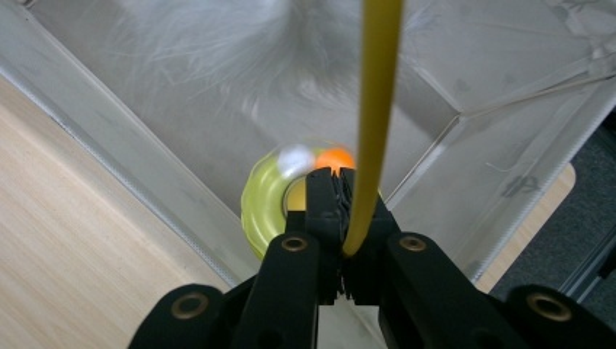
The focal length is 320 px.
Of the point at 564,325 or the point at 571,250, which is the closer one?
the point at 564,325

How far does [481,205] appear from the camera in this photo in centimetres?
21.2

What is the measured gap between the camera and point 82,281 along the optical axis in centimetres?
34.1

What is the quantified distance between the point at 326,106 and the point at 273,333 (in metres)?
0.332

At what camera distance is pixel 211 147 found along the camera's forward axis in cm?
35.4

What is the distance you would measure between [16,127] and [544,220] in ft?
2.039

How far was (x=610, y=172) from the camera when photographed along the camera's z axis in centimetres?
105.6

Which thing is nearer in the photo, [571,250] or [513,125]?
[513,125]

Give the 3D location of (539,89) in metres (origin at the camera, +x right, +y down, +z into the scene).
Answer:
(0.195, -0.071, 0.263)

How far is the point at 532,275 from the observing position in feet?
3.343

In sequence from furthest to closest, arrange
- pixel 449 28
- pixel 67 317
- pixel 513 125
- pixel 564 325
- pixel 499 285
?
pixel 499 285 > pixel 67 317 > pixel 449 28 > pixel 513 125 > pixel 564 325

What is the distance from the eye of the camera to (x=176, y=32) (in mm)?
360

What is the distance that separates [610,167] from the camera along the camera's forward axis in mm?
1056

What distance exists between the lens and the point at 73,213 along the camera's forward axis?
1.132 ft

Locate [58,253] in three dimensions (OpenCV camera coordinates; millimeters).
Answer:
(-271, 87, 341)

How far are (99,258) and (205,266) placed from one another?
115 mm

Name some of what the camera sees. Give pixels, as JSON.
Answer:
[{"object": "thin yellow rod", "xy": [377, 109]}, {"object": "white ball", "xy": [295, 156]}, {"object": "orange ball", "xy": [334, 157]}, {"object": "bin", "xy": [109, 131]}]

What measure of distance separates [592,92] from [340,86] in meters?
0.225
